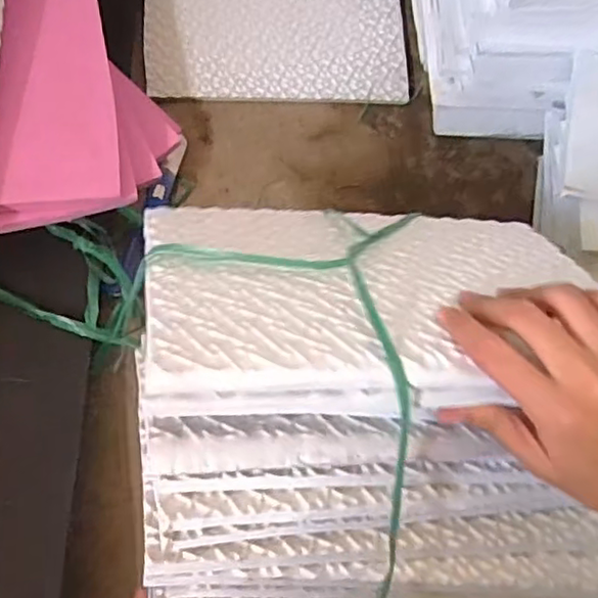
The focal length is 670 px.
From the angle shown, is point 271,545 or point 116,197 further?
point 116,197

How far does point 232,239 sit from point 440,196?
33.4 centimetres

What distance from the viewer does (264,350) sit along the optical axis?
31.3 centimetres

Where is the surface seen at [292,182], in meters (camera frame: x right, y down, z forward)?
(-0.006, -0.114, 0.648)

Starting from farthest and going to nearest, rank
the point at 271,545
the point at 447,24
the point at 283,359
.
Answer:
the point at 447,24
the point at 271,545
the point at 283,359

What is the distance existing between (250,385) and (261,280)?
7.7 centimetres

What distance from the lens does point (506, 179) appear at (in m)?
0.683

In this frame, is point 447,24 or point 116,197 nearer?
point 116,197

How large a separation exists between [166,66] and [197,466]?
47.4 cm

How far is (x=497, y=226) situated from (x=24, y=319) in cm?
38.2

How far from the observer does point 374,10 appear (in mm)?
703

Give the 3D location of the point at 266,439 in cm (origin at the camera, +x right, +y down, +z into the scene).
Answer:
(-1.6, 6.8, 33.1)

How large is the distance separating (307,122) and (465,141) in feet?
0.534

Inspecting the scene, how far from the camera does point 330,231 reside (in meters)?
0.428

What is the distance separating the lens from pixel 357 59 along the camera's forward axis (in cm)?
68.6

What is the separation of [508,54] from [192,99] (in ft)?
0.983

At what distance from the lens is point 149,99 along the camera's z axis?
63.7 centimetres

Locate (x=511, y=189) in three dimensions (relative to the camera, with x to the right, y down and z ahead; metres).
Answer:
(0.212, -0.110, 0.682)

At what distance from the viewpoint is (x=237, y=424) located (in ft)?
1.118

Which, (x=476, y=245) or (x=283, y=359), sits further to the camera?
(x=476, y=245)

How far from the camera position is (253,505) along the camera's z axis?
340 millimetres

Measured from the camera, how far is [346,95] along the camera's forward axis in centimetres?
67.8

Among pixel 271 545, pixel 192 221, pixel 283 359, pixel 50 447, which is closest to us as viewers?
pixel 283 359
